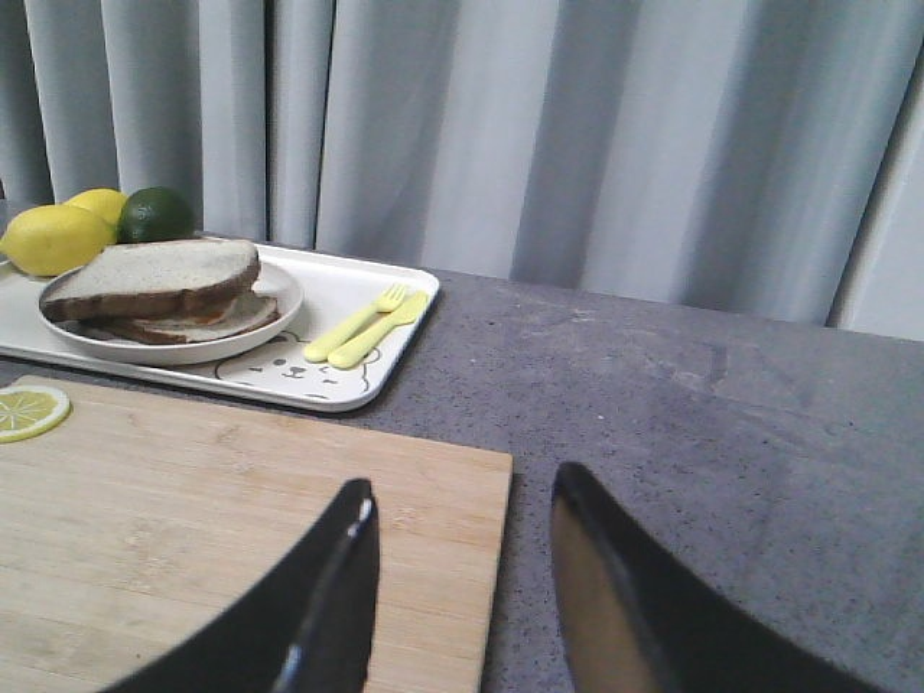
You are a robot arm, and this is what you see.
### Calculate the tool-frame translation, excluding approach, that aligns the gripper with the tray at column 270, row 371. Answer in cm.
Left: 14.5 centimetres, down: 14.4 centimetres.

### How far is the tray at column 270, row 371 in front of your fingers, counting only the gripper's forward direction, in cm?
~38.6 centimetres.

